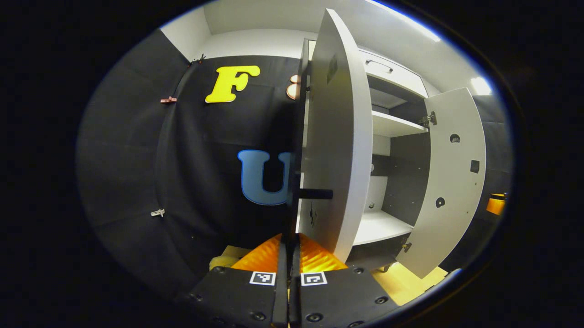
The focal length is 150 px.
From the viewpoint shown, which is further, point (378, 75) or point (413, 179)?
point (413, 179)

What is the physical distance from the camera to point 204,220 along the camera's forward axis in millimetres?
193

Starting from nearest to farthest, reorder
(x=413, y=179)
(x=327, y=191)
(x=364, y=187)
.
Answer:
1. (x=364, y=187)
2. (x=327, y=191)
3. (x=413, y=179)

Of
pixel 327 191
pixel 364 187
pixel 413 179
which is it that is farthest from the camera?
pixel 413 179

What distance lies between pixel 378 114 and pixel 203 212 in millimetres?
280

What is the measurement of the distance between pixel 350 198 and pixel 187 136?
9.16 inches

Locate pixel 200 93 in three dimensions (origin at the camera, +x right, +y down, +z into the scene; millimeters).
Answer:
(-147, -134, 174)

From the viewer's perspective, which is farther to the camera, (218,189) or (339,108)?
(218,189)

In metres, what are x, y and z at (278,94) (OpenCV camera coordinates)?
(-0.018, -0.121, 0.194)

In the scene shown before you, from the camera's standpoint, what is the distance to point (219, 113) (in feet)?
0.606

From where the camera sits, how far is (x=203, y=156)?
0.187 meters

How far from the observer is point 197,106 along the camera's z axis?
0.580 ft

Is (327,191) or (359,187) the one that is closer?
(359,187)

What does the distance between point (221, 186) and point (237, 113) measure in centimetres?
12.3

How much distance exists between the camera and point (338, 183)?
0.098 metres

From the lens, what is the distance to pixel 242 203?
0.202m

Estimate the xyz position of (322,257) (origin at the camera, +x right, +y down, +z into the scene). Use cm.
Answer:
(2.2, 7.3, 8.2)

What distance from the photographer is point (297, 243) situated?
0.355 feet

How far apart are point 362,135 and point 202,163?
205 millimetres

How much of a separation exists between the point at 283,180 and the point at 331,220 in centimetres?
11.5

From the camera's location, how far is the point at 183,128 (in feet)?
0.581

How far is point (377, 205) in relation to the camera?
217 millimetres

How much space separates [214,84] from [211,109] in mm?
51
